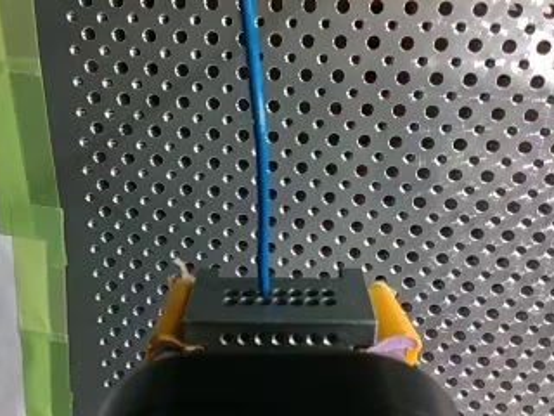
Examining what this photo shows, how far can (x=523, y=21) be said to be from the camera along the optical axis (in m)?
0.312

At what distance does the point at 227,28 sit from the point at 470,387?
0.311m

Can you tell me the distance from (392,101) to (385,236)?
0.092 meters

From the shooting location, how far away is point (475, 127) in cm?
33.6

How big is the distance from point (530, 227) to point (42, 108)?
1.111ft

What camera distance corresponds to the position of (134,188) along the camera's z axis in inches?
14.64

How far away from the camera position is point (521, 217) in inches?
13.76

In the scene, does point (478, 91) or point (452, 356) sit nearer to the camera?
point (478, 91)

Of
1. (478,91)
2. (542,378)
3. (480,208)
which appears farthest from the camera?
(542,378)

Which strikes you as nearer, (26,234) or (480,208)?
(480,208)

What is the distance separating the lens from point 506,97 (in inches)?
12.84

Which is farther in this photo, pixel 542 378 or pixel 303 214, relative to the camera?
pixel 542 378

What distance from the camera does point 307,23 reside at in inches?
12.72

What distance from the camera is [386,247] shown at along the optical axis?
0.364 m

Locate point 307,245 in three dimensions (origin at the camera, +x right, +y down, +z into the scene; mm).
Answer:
(22, 27, 370)

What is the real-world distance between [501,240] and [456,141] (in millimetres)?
76

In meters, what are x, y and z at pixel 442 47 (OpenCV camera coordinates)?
(0.101, -0.097, 0.322)

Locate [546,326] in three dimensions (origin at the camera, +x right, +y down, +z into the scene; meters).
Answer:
(0.192, 0.085, 0.373)

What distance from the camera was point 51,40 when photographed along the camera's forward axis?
1.118 ft

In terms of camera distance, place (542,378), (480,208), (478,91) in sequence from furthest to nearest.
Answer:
(542,378), (480,208), (478,91)

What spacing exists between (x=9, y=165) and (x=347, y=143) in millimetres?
238

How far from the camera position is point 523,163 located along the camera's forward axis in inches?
13.31

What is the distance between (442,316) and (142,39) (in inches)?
11.03
